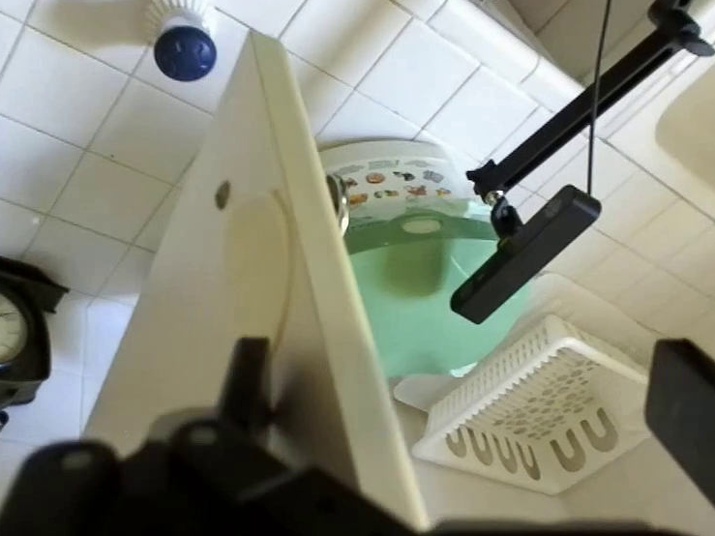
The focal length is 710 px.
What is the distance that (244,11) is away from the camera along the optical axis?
28.58 inches

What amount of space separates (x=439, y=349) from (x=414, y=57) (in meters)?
0.333

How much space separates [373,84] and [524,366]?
1.734 ft

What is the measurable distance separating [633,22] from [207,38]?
0.580 metres

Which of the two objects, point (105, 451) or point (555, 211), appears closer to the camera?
point (105, 451)

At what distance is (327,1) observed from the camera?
739 mm

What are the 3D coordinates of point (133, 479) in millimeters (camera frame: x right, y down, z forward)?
(-35, 33, 110)

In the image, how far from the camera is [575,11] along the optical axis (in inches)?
40.93

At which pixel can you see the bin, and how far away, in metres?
(404, 264), 0.738 metres

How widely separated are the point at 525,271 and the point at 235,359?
56.1 centimetres

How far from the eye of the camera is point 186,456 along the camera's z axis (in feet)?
0.354

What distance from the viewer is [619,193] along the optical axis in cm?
104.8

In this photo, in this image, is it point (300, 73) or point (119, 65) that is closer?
point (119, 65)

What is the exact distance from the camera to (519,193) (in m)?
0.997

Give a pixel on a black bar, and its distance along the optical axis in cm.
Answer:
(568, 109), 70.1 cm

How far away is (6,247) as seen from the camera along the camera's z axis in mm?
876

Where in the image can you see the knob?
(338,200)

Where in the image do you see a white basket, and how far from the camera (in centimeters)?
(531, 400), 137.1 centimeters

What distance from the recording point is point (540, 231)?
64.4cm

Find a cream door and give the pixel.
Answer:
(249, 264)

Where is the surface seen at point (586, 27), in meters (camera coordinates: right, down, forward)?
(0.318, -0.334, 1.009)

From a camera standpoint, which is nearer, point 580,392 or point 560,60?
point 560,60
